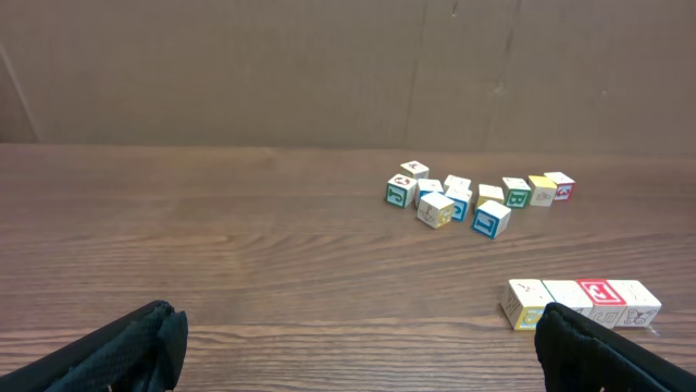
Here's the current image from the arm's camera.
Q: Point column 225, row 170 to point column 241, row 33, how far? In centimeters, please.
A: 20.8 centimeters.
Q: which one is more distant point column 643, row 362 or point column 241, row 33
A: Point column 241, row 33.
Q: Can you tell how far point column 100, row 374 is from the camera? In centimeters, please.
A: 6.6 centimeters.
Q: Range to point column 225, row 170? In centimeters, please.
A: 52.4 centimeters.
